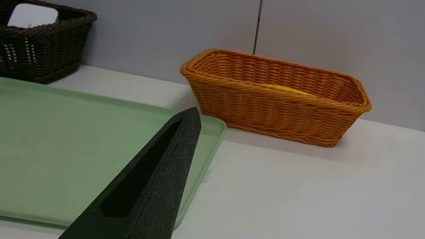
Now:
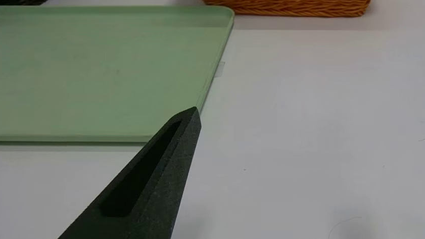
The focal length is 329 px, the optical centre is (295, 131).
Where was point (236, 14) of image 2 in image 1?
[227, 126]
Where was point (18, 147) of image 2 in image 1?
[4, 222]
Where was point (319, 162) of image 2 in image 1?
out of view
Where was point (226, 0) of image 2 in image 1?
[222, 114]
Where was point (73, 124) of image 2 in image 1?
[63, 207]
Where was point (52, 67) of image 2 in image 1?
[52, 147]
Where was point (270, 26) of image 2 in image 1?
[255, 143]
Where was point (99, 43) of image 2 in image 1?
[101, 131]
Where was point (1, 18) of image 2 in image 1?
[13, 91]
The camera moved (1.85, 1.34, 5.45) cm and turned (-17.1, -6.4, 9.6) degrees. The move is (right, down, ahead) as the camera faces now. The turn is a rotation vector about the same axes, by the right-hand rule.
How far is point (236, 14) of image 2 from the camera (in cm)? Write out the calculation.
In image 1: (227, 126)
Lens distortion: small
Without the rotation = (227, 126) rotated by (17.1, 6.4, -9.6) degrees = (254, 35)
Parallax in y = 35 - 14 = 21 px
Pixels from centre = 35 - 131 = -96 px
Depth = (focal length × move down - pixels from centre × move ahead) / parallax = (329 × 1.34 - (-96) × 5.45) / 21 = (440.86 - (-523.2)) / 21 = 964.06 / 21 = 45.9 cm
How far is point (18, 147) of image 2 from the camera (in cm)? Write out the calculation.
In image 1: (4, 222)
Lens distortion: too large to triangulate
Depth ≈ 26.1 cm
